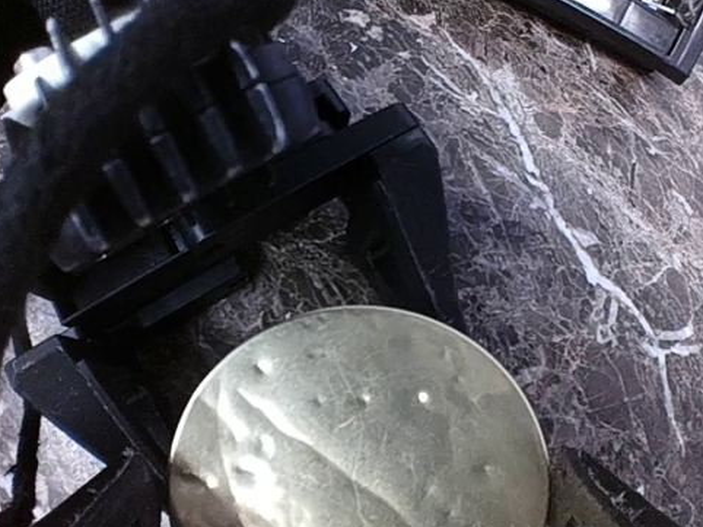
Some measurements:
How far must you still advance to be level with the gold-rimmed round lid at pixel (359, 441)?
0.6 centimeters
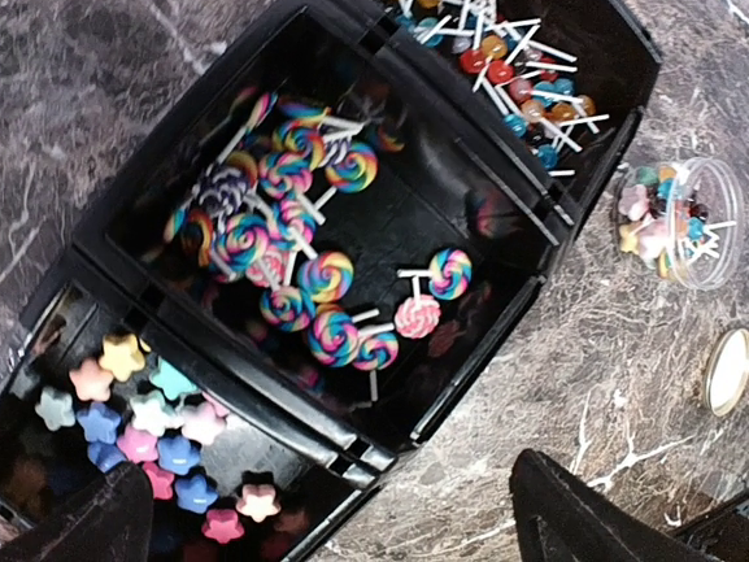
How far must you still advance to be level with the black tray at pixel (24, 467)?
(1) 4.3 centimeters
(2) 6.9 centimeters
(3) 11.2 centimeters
(1) 4.3 centimeters
